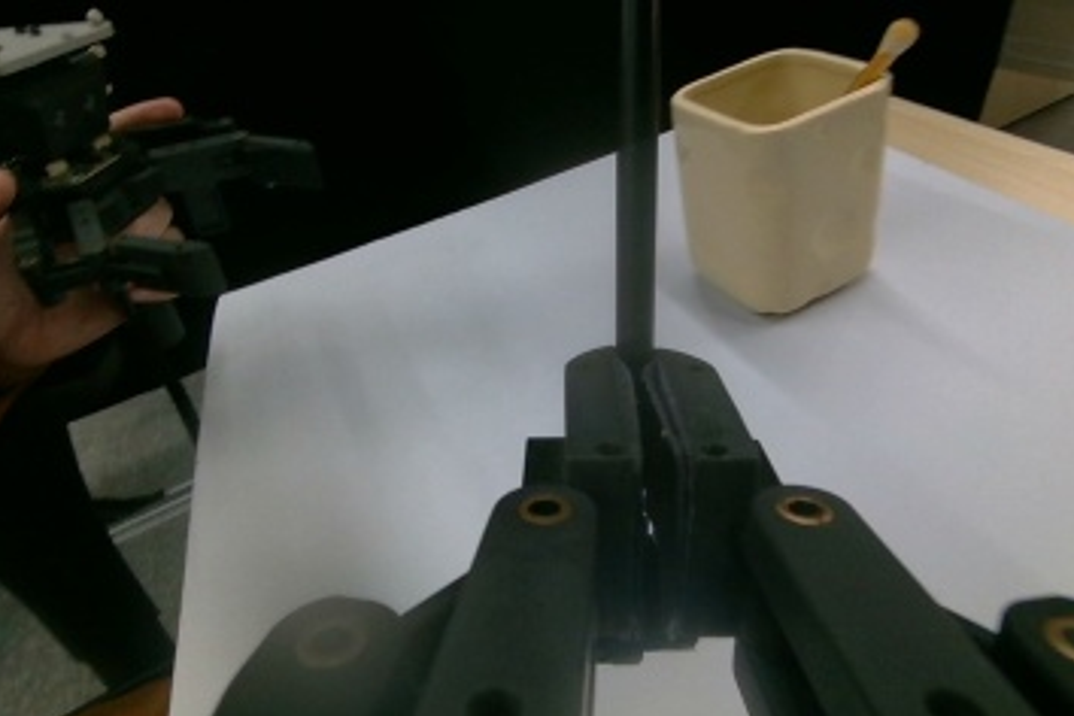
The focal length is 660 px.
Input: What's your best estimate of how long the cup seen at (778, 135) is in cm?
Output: 13.8cm
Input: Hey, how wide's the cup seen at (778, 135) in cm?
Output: 9.8cm
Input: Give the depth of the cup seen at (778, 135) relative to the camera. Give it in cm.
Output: 28.5cm
